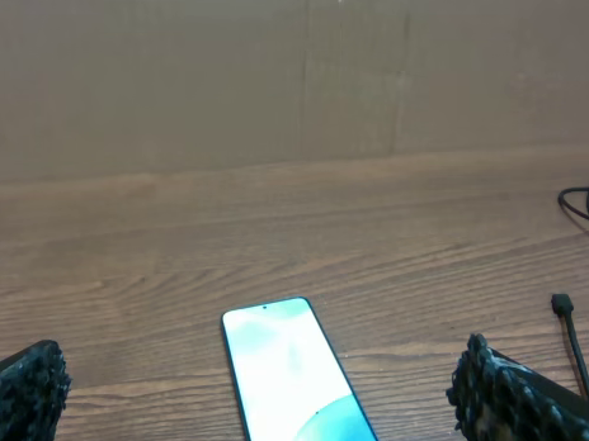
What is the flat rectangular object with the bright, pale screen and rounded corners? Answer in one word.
Phone

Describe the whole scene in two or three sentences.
A smartphone with a lit, pale blue-green screen lies on a brown wood-grain surface, with a plain brownish panel behind it. A black cable is partly visible along the right side. Two dark, ridged gripper fingers show at the lower left and lower right edges.

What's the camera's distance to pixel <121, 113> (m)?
0.559

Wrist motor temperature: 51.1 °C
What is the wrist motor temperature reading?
51.1 °C

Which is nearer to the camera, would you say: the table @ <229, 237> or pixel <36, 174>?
table @ <229, 237>

